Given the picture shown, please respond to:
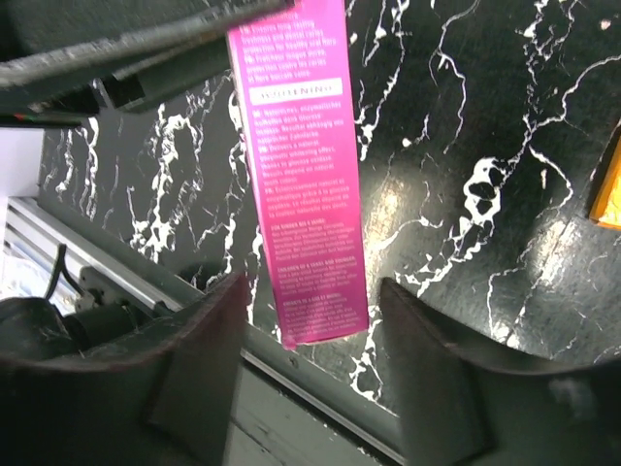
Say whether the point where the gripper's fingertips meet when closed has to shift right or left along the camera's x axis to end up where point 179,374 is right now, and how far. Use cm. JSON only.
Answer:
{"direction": "left", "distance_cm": 2.6}

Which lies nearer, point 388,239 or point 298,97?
point 298,97

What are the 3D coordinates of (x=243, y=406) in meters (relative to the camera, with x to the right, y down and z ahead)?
(-0.069, 0.163, 0.365)

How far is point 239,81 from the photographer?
108 mm

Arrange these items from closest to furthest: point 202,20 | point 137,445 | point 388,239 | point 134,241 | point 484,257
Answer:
1. point 137,445
2. point 202,20
3. point 484,257
4. point 388,239
5. point 134,241

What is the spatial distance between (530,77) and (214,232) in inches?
11.14

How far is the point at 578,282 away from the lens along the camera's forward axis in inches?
8.98

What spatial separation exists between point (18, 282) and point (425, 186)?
0.614 meters

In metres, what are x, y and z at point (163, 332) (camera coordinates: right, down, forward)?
(-0.036, 0.023, 0.090)

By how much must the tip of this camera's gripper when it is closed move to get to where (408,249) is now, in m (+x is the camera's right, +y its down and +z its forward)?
(0.071, -0.010, 0.128)

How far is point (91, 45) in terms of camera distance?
0.094 metres

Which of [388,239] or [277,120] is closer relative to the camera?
[277,120]

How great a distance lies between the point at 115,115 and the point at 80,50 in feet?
1.275

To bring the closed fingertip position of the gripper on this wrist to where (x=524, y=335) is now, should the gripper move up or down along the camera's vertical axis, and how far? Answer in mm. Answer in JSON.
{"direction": "down", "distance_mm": 44}

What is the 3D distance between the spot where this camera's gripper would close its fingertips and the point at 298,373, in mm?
217

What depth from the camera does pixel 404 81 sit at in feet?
0.882

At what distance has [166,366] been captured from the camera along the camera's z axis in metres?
0.072

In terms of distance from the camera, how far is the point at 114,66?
0.098m

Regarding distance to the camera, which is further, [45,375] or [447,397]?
[447,397]

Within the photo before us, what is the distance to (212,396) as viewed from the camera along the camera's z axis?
0.102 meters

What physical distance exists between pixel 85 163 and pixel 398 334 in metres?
0.481

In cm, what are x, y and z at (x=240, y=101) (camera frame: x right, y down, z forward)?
(-2.2, -3.9, 11.0)

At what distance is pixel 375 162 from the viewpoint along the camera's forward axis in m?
0.284

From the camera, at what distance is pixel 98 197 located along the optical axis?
456mm

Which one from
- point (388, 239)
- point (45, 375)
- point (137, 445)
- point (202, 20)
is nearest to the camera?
point (45, 375)

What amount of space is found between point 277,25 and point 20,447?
108 millimetres

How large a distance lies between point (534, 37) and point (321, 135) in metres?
0.196
